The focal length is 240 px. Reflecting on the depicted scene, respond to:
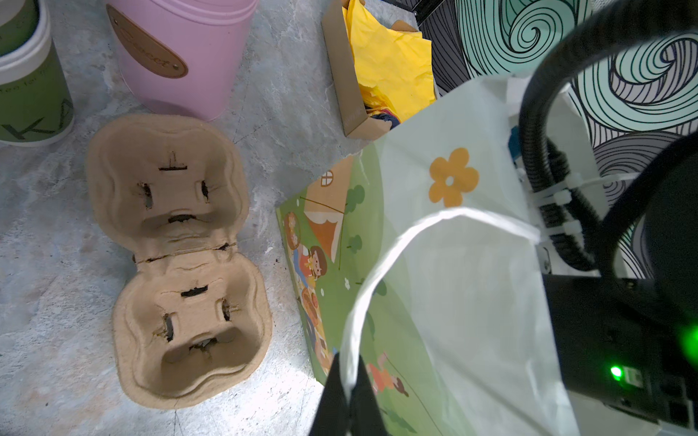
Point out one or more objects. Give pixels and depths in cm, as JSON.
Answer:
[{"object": "spare carrier", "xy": [177, 260], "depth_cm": 19.6}]

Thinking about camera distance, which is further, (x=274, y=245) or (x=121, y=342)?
(x=274, y=245)

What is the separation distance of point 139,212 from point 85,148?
88mm

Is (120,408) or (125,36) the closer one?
(125,36)

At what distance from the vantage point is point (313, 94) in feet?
1.28

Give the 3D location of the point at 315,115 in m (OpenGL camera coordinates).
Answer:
(-0.045, 0.160, -0.385)

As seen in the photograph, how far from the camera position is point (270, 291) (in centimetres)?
29.7

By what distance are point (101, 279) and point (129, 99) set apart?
171 mm

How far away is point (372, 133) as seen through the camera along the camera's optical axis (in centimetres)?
41.7

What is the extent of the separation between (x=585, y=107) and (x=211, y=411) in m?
0.77

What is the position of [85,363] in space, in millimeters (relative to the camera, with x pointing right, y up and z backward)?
(-215, -108, -202)

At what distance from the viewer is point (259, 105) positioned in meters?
0.34

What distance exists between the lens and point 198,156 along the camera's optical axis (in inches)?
9.33

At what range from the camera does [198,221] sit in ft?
0.78

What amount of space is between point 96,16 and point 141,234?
23.3 centimetres

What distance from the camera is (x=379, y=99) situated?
0.37 meters

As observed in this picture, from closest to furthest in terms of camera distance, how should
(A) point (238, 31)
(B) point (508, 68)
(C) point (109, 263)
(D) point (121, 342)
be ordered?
(D) point (121, 342) → (A) point (238, 31) → (C) point (109, 263) → (B) point (508, 68)

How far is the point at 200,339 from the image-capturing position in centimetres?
22.3
